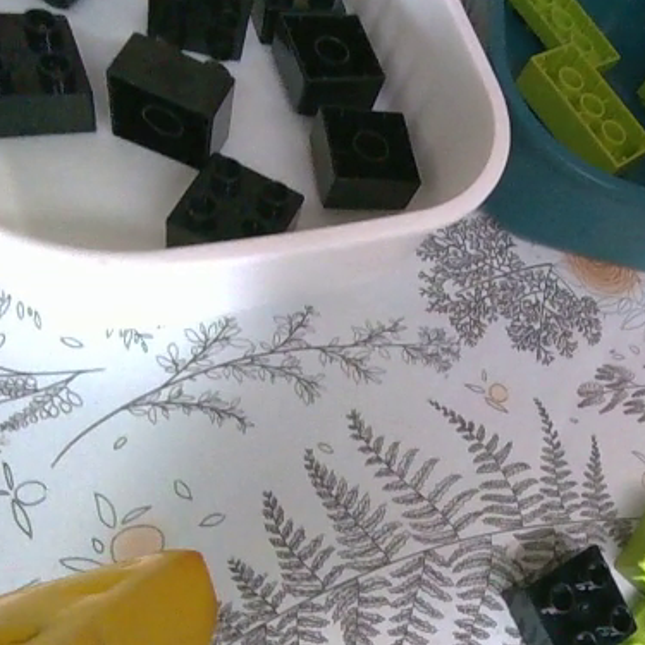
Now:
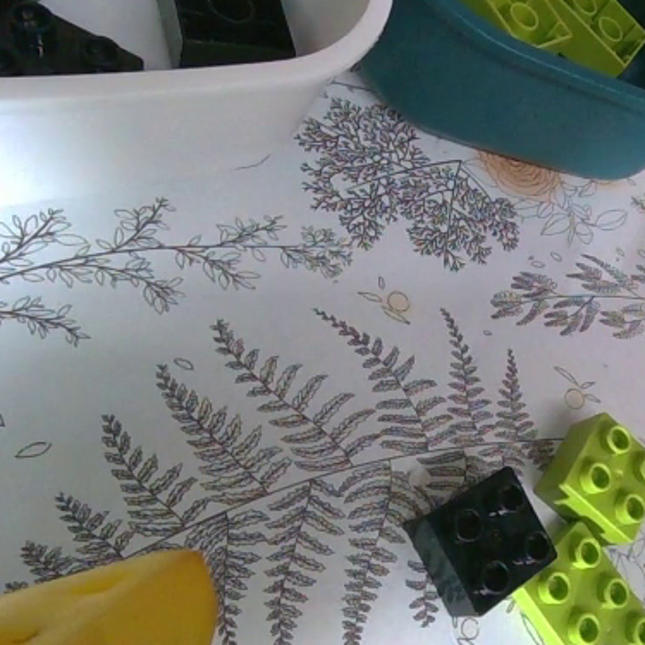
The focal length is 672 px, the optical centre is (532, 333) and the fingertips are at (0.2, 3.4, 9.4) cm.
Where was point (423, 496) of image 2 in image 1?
[519, 568]
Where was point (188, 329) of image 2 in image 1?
[329, 418]
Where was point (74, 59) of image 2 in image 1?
[253, 197]
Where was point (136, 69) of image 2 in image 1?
[298, 204]
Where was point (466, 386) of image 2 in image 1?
[556, 468]
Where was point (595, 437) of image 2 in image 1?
out of view
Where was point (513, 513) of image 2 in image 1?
[600, 588]
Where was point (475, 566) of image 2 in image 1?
[567, 636]
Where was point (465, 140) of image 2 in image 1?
[555, 245]
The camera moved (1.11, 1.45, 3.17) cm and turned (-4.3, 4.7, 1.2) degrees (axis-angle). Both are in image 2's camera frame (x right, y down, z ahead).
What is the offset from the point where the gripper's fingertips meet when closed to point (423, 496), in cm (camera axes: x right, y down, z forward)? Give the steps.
Same point in image 1: (519, 568)
Lens distortion: small
Corrected for the turn = (519, 568) rotated by (4.3, -4.7, -1.2) degrees = (469, 514)
Parallax in x = 469 − 423 = 46 px
Pixels from centre = 469 − 532 = -63 px
Depth = (focal length × move right − pixels from centre × move ahead) / parallax = (672 × 1.11 − (-63) × 3.17) / 46 = (745.92 − (-199.71)) / 46 = 945.63 / 46 = 20.6 cm
Right of the camera = (x − centre x) × depth / focal length = (423 − 532) × 20.6 / 672 = -3.3 cm
Down from the camera = (y − centre y) × depth / focal length = (496 − 333) × 20.6 / 672 = 5.0 cm
Offset = (right, down, depth) − fingertips = (-3.3, 5.0, 20.6) − (0.2, 3.4, 9.4) = (-3.5, 1.6, 11.2) cm
If I closed now, would that point be between the fingertips? no
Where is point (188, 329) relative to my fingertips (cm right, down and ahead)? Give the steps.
Same point in image 1: (329, 418)
Lens distortion: small
Corrected for the turn = (329, 418) rotated by (4.3, -4.7, -1.2) degrees = (270, 374)
Parallax in x = 270 − 188 = 82 px
Pixels from centre = 270 − 532 = -262 px
Depth = (focal length × move right − pixels from centre × move ahead) / parallax = (672 × 1.11 − (-262) × 3.17) / 82 = (745.92 − (-830.54)) / 82 = 1576.46 / 82 = 19.2 cm
Right of the camera = (x − centre x) × depth / focal length = (188 − 532) × 19.2 / 672 = -9.8 cm
Down from the camera = (y − centre y) × depth / focal length = (329 − 333) × 19.2 / 672 = -0.1 cm
Offset = (right, down, depth) − fingertips = (-9.8, -0.1, 19.2) − (0.2, 3.4, 9.4) = (-10.0, -3.5, 9.8) cm
If I closed now, would that point be between the fingertips? no
